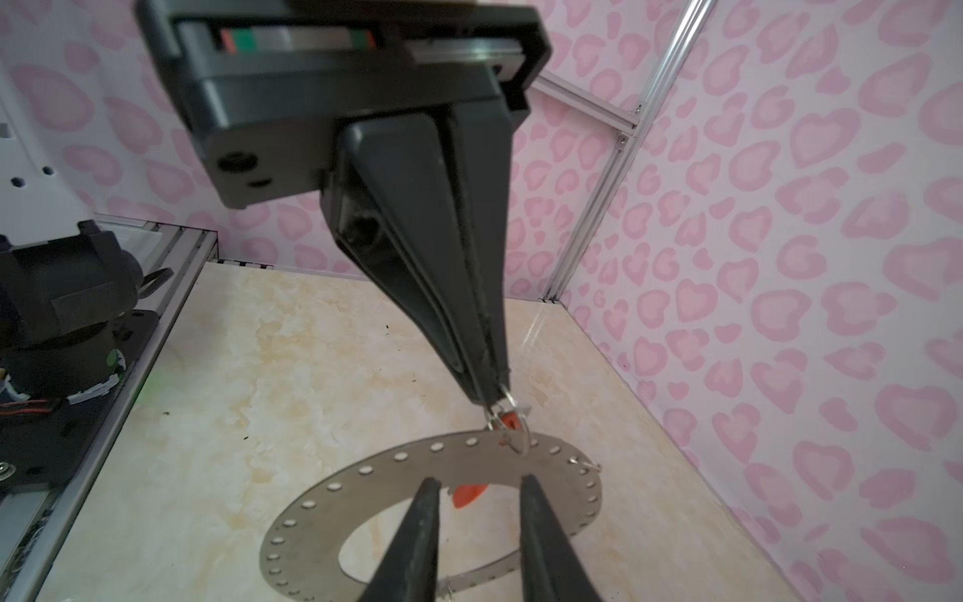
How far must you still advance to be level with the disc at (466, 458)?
13 millimetres

